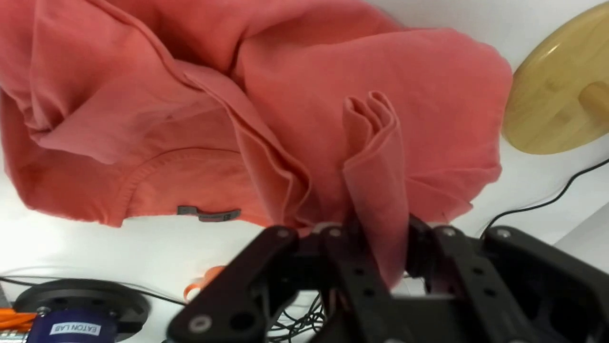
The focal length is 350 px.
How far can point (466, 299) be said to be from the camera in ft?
0.284

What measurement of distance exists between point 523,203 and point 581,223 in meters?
0.143

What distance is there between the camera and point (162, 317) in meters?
0.538

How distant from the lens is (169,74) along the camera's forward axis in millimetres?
206

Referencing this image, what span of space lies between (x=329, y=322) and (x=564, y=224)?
1.919 ft

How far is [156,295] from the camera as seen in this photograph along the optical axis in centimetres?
48.9

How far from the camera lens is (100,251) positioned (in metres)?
0.406

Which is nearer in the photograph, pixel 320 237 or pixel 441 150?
pixel 320 237

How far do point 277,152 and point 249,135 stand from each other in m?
0.015

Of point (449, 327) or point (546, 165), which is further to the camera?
point (546, 165)

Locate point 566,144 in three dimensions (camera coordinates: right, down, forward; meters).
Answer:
(0.289, -0.031, 0.388)

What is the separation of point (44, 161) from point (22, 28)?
0.130 metres

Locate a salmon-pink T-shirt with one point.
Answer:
(285, 95)

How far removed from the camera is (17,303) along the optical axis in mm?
433

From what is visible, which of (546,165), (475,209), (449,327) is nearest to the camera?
(449,327)

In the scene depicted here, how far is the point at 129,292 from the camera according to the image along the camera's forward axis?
1.514ft

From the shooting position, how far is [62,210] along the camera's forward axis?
0.302 metres

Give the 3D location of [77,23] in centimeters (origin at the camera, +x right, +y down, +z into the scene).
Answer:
(-12.7, -8.3, 19.3)
